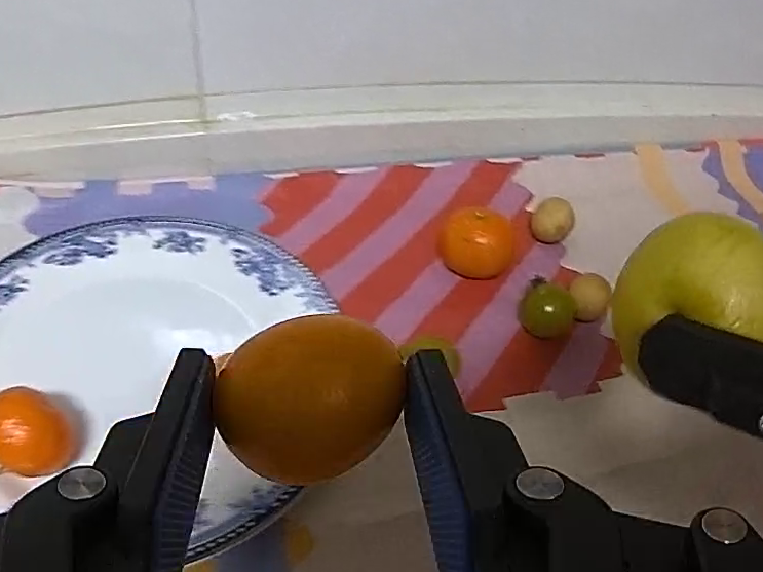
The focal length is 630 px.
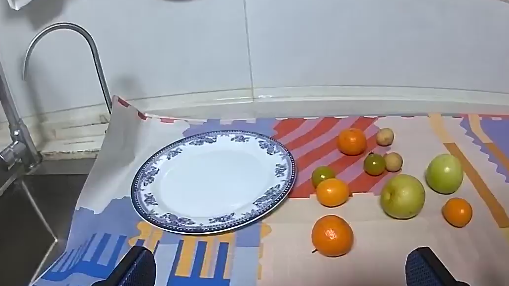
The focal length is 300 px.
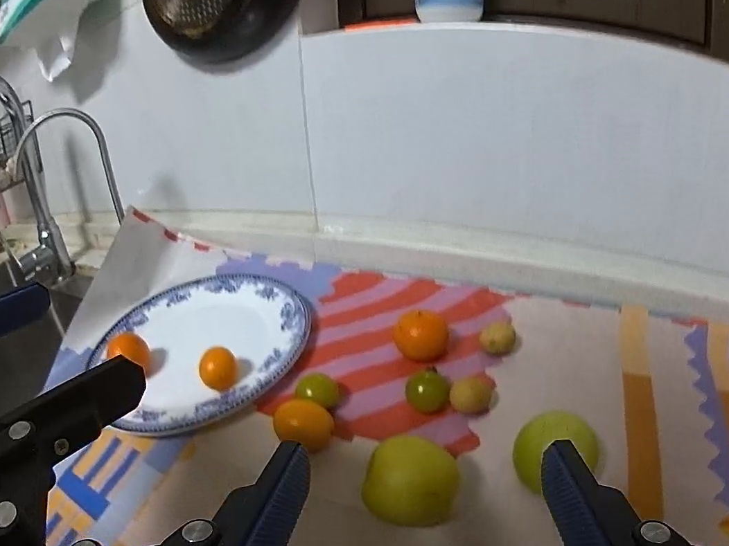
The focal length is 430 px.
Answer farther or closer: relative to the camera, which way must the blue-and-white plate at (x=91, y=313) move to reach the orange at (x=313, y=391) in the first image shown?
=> closer
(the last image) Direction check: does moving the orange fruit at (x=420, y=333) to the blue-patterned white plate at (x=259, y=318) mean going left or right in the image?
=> left
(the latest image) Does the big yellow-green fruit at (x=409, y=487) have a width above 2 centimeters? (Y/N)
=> Y
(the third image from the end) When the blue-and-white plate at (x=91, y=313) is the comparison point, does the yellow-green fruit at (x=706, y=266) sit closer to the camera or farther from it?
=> closer
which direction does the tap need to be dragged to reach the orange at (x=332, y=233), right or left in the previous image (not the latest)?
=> right
